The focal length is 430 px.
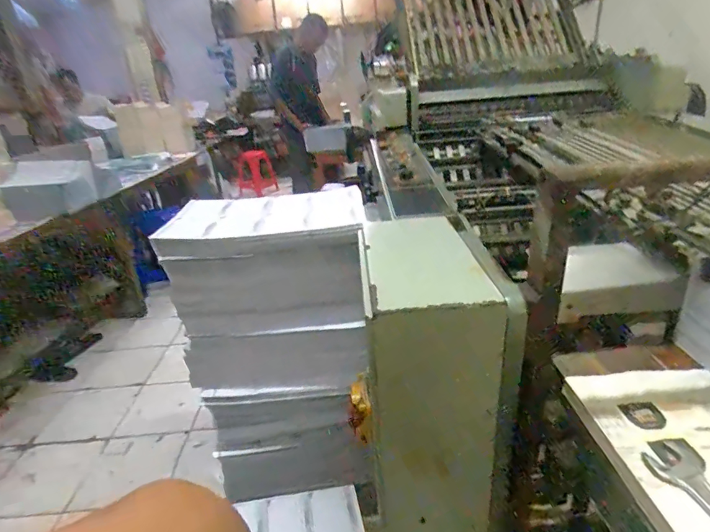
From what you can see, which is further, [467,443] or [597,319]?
[467,443]

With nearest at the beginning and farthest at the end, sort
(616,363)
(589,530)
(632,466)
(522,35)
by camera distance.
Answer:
(632,466)
(616,363)
(589,530)
(522,35)

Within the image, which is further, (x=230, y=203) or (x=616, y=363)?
(x=230, y=203)

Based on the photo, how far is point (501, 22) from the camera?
5.224 ft

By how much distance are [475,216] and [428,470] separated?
657 millimetres

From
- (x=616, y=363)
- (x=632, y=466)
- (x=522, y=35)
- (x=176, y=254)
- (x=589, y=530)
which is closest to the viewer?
(x=632, y=466)

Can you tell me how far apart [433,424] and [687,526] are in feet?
2.26

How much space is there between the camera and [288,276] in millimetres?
903

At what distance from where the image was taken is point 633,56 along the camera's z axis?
4.645 feet

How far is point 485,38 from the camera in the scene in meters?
1.61

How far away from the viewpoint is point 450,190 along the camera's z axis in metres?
1.14

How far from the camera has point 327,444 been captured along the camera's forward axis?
3.584 ft

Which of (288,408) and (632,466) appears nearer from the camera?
(632,466)

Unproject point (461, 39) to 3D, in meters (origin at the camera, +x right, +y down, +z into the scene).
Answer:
(0.405, -0.864, 1.619)

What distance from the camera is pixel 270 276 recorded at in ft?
2.96

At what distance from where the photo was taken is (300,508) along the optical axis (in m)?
0.98

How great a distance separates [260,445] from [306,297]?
1.403 ft

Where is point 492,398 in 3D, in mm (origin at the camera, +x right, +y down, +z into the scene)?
(345, 332, 1066)

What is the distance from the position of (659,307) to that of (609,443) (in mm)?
253

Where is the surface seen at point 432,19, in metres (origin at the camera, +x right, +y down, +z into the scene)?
(0.295, -0.942, 1.623)

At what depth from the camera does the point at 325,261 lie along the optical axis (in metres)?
0.89

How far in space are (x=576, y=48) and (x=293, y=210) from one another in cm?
126.0

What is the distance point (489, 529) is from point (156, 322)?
918mm
